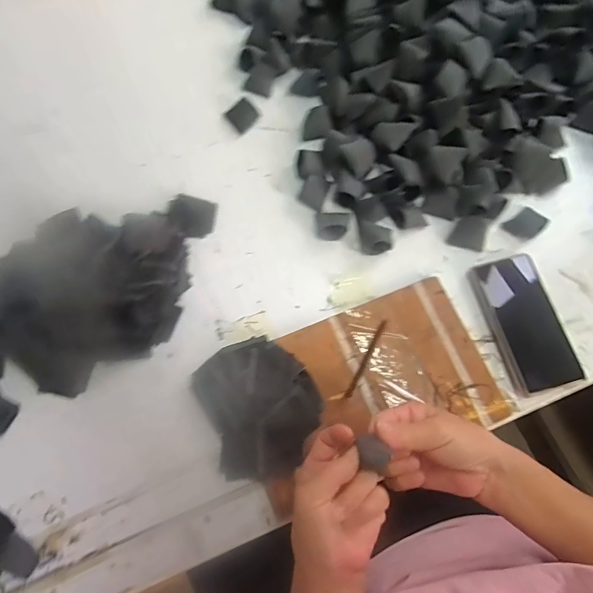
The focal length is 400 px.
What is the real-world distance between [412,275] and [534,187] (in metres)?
0.198

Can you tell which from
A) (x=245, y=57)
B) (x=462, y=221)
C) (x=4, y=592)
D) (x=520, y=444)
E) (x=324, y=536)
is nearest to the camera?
(x=324, y=536)

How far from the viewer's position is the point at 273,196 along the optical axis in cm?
54.4

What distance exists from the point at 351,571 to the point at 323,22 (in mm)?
673

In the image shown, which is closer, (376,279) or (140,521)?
(140,521)

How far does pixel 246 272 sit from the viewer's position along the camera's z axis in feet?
1.647

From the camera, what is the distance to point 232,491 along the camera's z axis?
1.329ft

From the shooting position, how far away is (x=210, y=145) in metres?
0.577

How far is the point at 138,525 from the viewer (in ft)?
1.297

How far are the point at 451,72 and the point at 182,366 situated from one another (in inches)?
18.72

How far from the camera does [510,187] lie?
545 millimetres

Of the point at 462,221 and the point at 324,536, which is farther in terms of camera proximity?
the point at 462,221

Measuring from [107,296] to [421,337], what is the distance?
0.350m

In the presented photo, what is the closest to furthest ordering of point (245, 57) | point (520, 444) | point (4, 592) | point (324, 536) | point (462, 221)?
point (324, 536)
point (4, 592)
point (462, 221)
point (245, 57)
point (520, 444)

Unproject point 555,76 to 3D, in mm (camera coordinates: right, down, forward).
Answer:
(336, -280, 580)

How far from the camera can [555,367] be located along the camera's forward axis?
0.449 metres

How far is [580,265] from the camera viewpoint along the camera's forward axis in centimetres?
50.3

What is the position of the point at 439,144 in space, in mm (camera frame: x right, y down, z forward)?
(171, -177, 521)

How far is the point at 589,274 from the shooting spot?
1.643 feet

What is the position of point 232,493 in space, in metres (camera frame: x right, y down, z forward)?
(-0.069, 0.211, 0.404)

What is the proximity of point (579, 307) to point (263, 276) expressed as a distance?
0.373m

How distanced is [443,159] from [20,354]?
540mm

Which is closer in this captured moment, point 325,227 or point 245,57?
point 325,227
